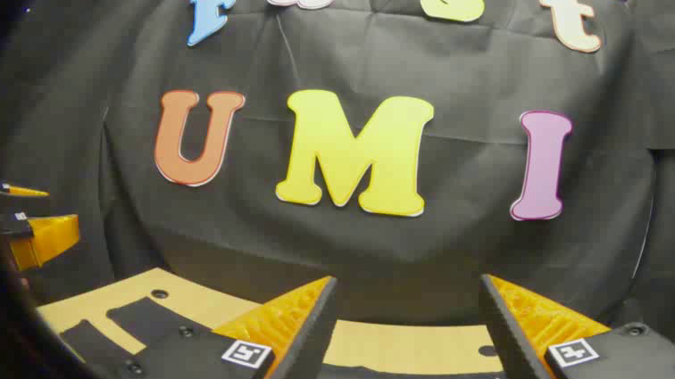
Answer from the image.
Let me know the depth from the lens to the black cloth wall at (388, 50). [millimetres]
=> 633 mm
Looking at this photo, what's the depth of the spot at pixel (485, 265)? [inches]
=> 24.4 in
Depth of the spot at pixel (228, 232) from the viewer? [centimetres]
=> 72.0 cm
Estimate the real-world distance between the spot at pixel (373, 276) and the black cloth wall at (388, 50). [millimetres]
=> 638 mm
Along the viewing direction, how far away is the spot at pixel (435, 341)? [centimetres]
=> 59.3 cm
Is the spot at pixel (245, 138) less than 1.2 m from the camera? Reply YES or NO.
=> YES
